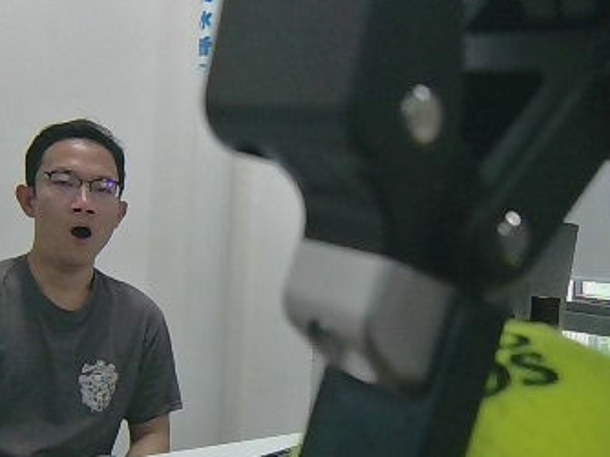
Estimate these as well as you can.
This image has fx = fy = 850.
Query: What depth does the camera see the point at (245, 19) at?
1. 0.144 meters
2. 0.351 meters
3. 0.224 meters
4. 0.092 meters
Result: 4. 0.092 meters
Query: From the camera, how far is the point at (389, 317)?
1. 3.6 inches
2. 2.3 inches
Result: 1. 3.6 inches
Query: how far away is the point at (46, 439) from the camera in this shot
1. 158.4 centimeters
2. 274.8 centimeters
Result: 1. 158.4 centimeters
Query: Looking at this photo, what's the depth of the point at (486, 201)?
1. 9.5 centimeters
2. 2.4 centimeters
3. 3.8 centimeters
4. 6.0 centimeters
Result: 1. 9.5 centimeters
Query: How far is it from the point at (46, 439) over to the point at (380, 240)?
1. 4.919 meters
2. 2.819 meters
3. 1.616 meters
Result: 3. 1.616 meters
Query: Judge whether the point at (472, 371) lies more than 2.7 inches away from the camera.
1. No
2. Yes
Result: 2. Yes
